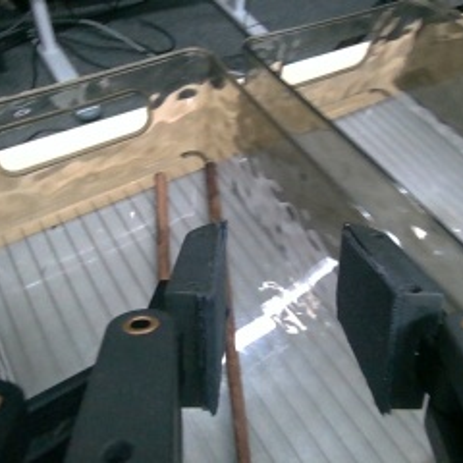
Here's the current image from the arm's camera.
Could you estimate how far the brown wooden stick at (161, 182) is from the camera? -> ~25.7 cm
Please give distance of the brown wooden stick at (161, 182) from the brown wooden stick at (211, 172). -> ~3.3 cm
